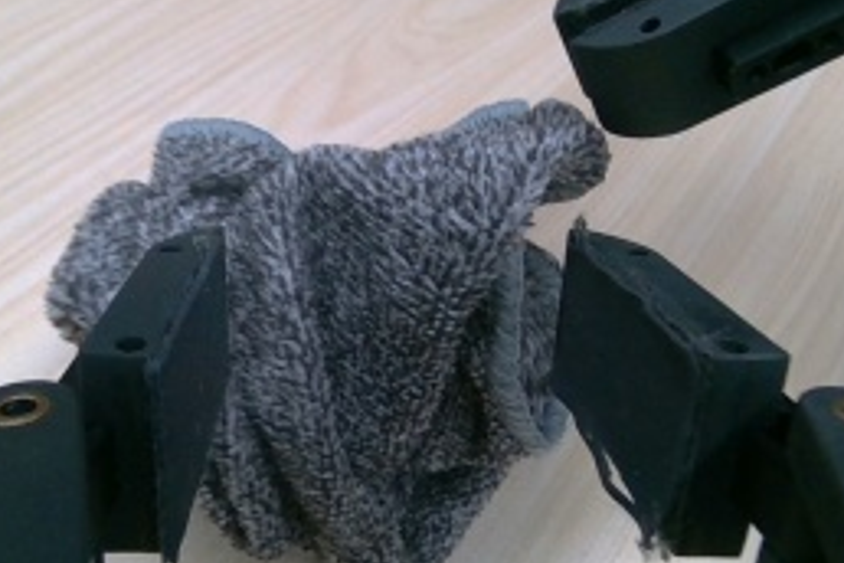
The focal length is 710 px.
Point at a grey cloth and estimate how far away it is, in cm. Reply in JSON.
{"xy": [394, 289], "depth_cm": 12.4}
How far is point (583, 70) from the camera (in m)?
0.12
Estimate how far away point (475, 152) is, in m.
0.12
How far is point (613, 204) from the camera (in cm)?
25.8
